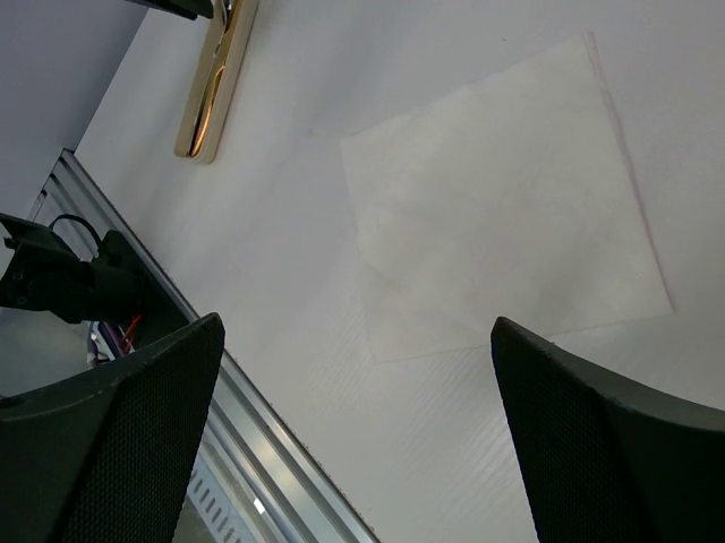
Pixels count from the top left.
Tell me: which way should the gripper move sideways to avoid the utensils at pixel 214,80, left or right? Answer in JSON.
=> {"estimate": "right"}
The utensils at pixel 214,80 is where the napkin at pixel 500,214 has to end up. Which way does it move, left or right? Answer in JSON.
=> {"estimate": "left"}
Answer farther or closer: relative to the camera, which way must the napkin at pixel 500,214 move to reach the utensils at pixel 214,80? Answer in JSON.
=> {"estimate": "farther"}
in the photo, does the napkin at pixel 500,214 have to go down or up to get to the utensils at pixel 214,80? Answer in JSON.
=> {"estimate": "up"}
